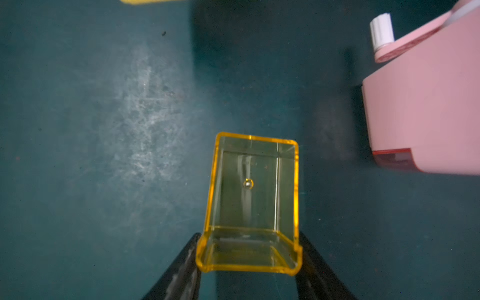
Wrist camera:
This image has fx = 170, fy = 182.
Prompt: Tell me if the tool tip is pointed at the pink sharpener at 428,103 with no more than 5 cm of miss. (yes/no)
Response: No

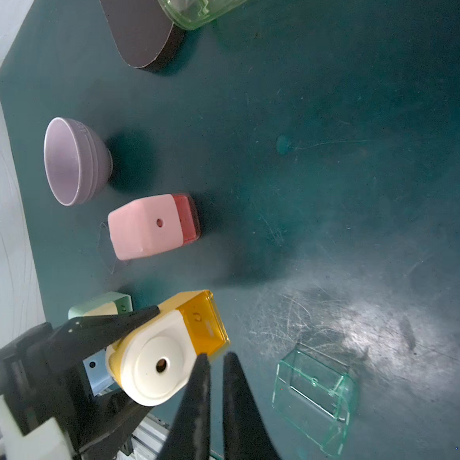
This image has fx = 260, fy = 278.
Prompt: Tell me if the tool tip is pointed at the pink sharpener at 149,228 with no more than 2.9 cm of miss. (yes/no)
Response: No

